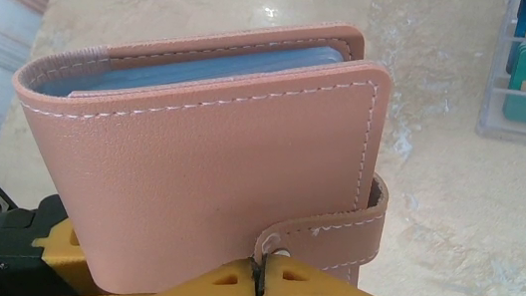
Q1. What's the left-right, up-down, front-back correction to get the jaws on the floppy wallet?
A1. Left 16 mm / up 28 mm / back 0 mm

